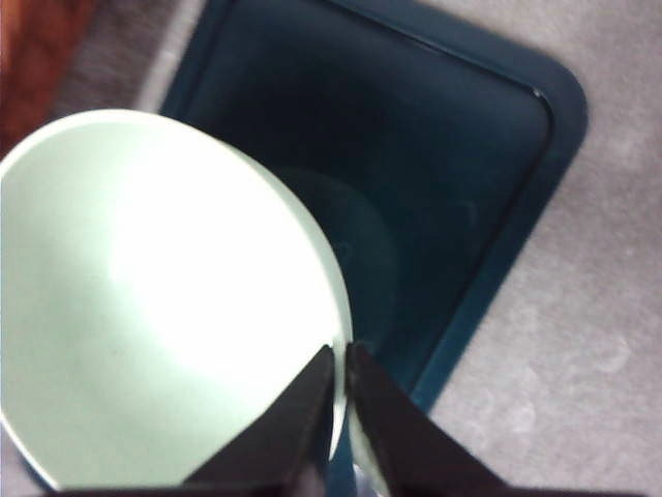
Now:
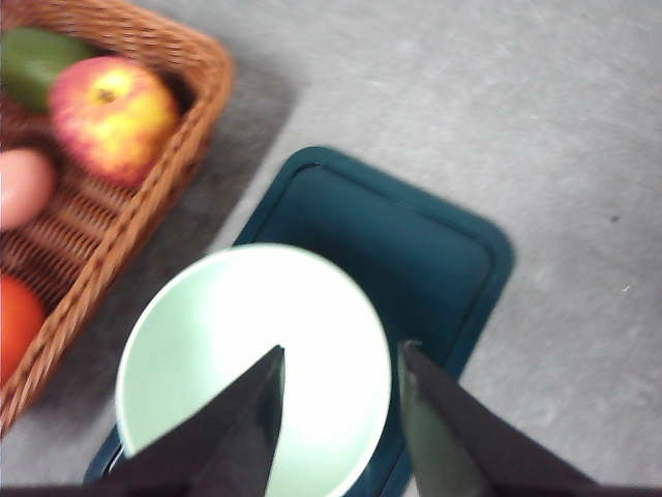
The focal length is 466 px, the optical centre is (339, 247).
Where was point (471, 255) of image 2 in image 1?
[516, 118]
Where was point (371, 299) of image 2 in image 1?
[359, 197]
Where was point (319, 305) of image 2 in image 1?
[267, 222]
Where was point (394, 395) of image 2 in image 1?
[393, 331]
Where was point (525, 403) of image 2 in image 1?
[585, 340]
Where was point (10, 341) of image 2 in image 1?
out of view
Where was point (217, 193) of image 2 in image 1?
[122, 37]
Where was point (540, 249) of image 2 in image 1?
[632, 101]
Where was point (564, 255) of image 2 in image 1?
out of view
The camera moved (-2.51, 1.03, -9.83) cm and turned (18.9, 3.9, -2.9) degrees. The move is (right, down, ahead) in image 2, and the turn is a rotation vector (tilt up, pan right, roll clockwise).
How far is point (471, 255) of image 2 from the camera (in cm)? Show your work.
Same point in image 1: (516, 118)
Lens distortion: small
Without the rotation = (516, 118) rotated by (-18.9, -3.9, 2.9) degrees = (478, 284)
Disparity in y = 284 - 255 = 29 px
Pixels from centre = 284 - 247 = 37 px
Depth = (focal length × move down - pixels from centre × move ahead) / disparity = (466 × 1.03 - 37 × (-9.83)) / 29 = (479.98 - (-363.71)) / 29 = 843.69 / 29 = 29.1 cm
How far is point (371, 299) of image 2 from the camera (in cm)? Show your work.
Same point in image 1: (359, 197)
Lens distortion: small
Without the rotation = (359, 197) rotated by (-18.9, -3.9, 2.9) degrees = (326, 353)
Disparity in y = 353 - 299 = 54 px
Pixels from centre = 353 - 247 = 106 px
Depth = (focal length × move down - pixels from centre × move ahead) / disparity = (466 × 1.03 - 106 × (-9.83)) / 54 = (479.98 - (-1041.98)) / 54 = 1521.96 / 54 = 28.2 cm
